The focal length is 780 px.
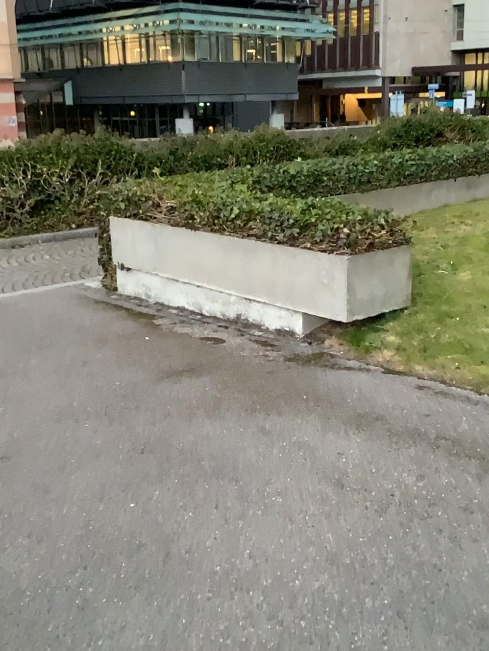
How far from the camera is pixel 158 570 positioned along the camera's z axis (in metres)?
2.57

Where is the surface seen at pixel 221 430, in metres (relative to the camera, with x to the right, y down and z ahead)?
(-0.11, 0.48, 3.64)

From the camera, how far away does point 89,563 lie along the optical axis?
263 cm

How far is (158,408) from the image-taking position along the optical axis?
3.95m

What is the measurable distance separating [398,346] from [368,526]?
2.03m

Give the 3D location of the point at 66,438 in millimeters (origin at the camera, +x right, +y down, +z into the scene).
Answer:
(-819, 520, 3653)

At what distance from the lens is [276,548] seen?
266cm

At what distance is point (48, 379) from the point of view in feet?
14.7

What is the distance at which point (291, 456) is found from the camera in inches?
131

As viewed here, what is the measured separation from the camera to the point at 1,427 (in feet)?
12.6

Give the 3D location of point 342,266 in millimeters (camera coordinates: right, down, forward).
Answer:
(623, -378, 4926)

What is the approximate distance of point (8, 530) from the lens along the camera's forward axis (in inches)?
113

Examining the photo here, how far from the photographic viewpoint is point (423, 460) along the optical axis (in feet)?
10.6
